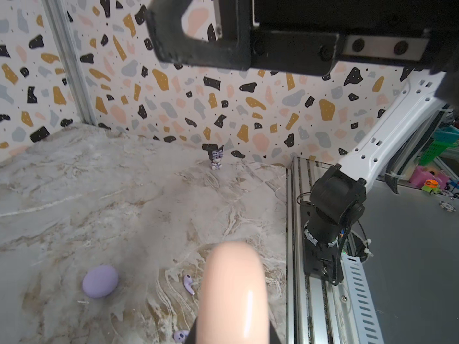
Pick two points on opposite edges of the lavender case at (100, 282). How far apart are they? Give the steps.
Actual size ≈ 4.7 cm
Edge pixels: (93, 269), (108, 295)
Apparent size = √((108 - 93)² + (295 - 269)²) = 30 px
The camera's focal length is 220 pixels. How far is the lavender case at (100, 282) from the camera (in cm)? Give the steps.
Depth = focal length · actual size / apparent size = 220 · 4.7 / 30 = 34.5 cm
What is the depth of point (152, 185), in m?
0.538
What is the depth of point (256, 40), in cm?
13.3
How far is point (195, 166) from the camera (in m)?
0.618
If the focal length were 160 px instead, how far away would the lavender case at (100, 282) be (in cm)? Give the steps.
Depth = focal length · actual size / apparent size = 160 · 4.7 / 30 = 25.1 cm
